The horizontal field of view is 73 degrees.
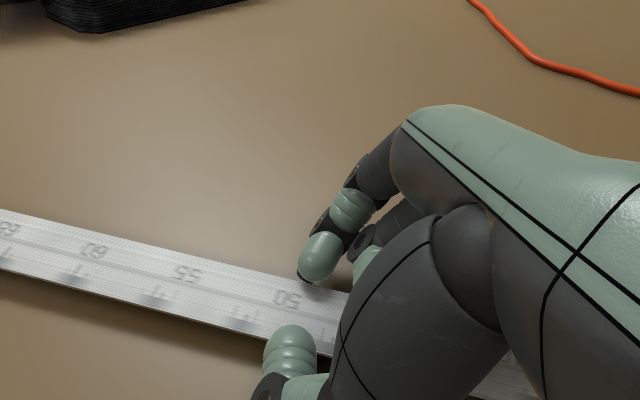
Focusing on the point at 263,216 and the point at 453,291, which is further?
the point at 263,216

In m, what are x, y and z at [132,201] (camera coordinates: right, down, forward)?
(-0.112, 0.001, 0.259)

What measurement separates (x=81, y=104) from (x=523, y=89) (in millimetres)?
362

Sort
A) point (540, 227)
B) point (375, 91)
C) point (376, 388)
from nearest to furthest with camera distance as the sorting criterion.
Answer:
point (540, 227)
point (376, 388)
point (375, 91)

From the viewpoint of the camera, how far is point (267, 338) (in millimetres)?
185

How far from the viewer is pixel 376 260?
104 mm

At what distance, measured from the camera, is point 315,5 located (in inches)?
19.51

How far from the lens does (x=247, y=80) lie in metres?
0.37

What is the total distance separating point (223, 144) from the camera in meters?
0.30

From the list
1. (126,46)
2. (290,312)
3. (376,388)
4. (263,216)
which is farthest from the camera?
(126,46)

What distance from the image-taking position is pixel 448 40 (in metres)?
0.44

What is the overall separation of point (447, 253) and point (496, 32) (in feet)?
1.46

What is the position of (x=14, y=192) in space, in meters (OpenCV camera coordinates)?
(-0.184, -0.005, 0.261)

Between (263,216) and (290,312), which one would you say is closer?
(290,312)

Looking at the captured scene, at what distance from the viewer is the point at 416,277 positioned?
0.09m

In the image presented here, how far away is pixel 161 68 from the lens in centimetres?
37.6

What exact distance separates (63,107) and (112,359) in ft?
0.73

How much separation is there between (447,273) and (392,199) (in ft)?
0.59

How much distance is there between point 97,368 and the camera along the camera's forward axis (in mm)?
186

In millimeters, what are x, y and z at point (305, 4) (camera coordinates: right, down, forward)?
(-17, -224, 496)

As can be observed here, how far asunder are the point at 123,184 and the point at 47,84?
6.00 inches

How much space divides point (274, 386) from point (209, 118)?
0.23 m

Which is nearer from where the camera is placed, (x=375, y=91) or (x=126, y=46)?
(x=375, y=91)
